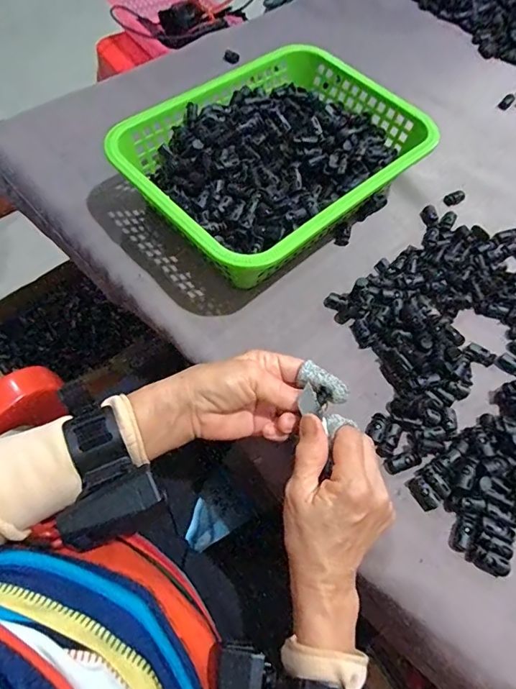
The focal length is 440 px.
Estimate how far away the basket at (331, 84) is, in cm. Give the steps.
Opposite edges: (173, 226), (368, 76)
Actual size ~ 26.7 cm
Apparent size = sqrt((368 - 173)**2 + (226 - 76)**2) = 246 px
Distance from the camera = focal length * actual size / apparent size = 440 * 26.7 / 246 = 47.8 cm
